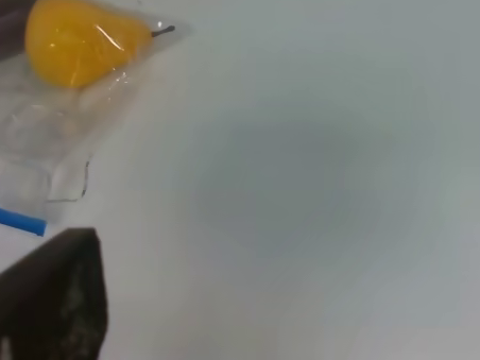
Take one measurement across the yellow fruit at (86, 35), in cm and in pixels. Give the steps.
True size ≈ 7.1 cm
Opposite edges: (67, 86), (99, 4)
Size in the image = √((99 − 67)² + (86 − 4)²) = 88 px
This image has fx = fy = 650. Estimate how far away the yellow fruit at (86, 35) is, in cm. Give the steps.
Depth = focal length × true size ÷ size in the image = 650 × 7.1 ÷ 88 = 52.4 cm
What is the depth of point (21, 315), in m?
0.099
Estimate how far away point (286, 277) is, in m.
0.413
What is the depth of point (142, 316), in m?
0.389
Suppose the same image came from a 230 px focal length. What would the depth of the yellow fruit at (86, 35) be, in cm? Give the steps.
Depth = focal length × true size ÷ size in the image = 230 × 7.1 ÷ 88 = 18.6 cm
